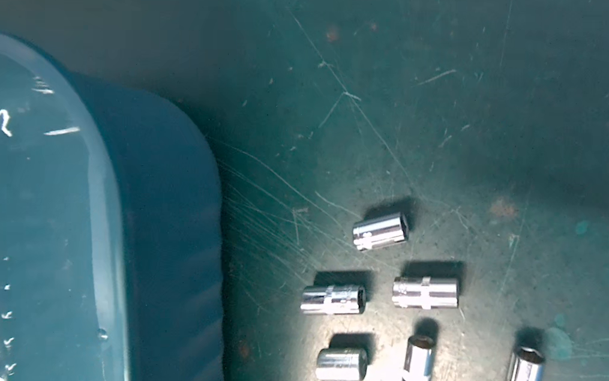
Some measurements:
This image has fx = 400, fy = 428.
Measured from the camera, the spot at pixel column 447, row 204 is 15 cm away.
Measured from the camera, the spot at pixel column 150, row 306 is 15 cm away.
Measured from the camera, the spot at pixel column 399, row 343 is 17 cm away.
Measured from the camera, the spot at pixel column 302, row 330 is 19 cm away.
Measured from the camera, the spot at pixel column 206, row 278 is 18 cm away.
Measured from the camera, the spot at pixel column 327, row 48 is 17 cm away.
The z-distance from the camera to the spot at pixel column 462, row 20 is 15 cm.
